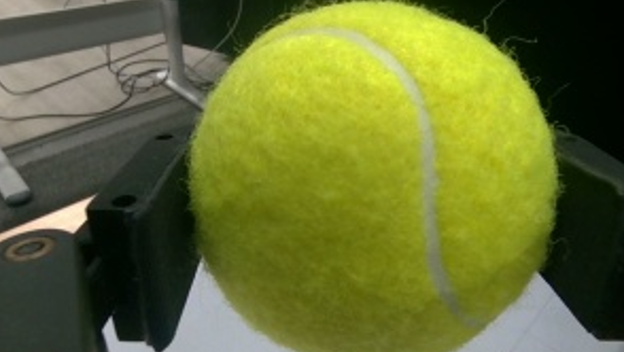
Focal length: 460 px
> Find the distance between the ball seen at (374, 181) and the camera. (in mm) Roughly is fine. Just the number.
72
> Find the depth of the spot at (83, 81). (in mm) Roughly is fine. Just the number.
2081
> Looking at this photo, is the spot at (279, 111) farther from the camera than the spot at (134, 26)?
No
> How far off is the spot at (136, 242) from whoever took this picture, in mm? Roughly is fine. Just the number.
77
> In this image, is the spot at (406, 314) over 38 millimetres away from the camera?
Yes
> Give me the depth of the spot at (306, 287). (in mm) Roughly is fine. Just the number.
79
> Estimate the camera's range to the spot at (370, 333). (in mm) Roughly is fine. Just the number.
80
